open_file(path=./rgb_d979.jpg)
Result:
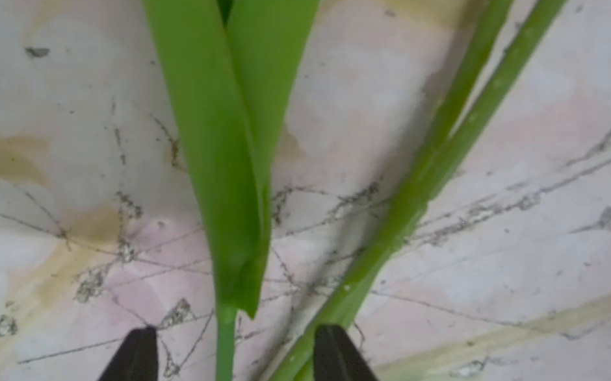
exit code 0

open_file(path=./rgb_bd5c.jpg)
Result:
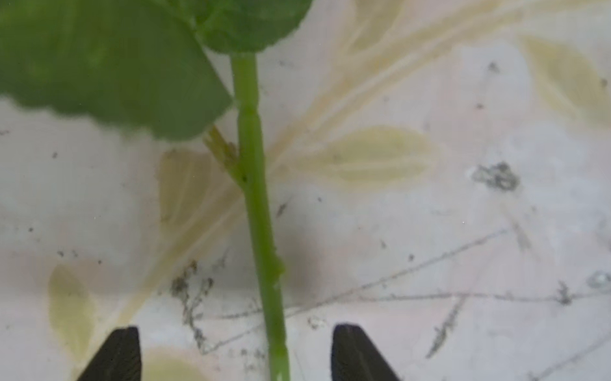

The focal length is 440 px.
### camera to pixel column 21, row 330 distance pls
Approximately 0.113 m

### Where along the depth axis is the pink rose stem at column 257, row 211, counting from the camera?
Approximately 0.105 m

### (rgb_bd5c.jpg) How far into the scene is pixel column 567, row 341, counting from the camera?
Approximately 0.126 m

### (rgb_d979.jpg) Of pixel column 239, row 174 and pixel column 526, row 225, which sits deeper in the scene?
Pixel column 526, row 225

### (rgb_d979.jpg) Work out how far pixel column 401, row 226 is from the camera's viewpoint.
Approximately 0.118 m

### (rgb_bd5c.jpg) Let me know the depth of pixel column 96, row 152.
Approximately 0.095 m

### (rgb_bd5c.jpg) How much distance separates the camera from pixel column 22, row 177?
Approximately 0.096 m

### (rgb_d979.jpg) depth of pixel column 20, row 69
Approximately 0.088 m

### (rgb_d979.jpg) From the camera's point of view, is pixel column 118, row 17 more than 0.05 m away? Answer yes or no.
Yes

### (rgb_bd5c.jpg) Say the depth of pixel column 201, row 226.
Approximately 0.105 m

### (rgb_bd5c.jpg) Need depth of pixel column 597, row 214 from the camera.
Approximately 0.113 m

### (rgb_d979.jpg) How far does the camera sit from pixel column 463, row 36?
Approximately 0.103 m

